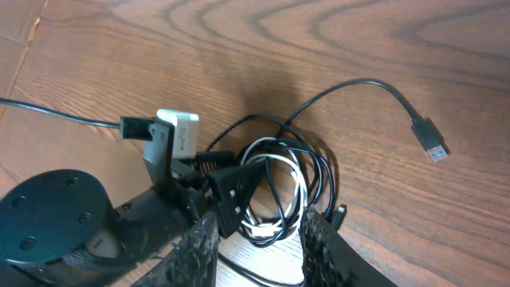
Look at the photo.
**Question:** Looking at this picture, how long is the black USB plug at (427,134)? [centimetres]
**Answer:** It's 4.4 centimetres long.

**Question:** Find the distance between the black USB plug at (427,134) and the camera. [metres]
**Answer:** It's 0.248 metres away.

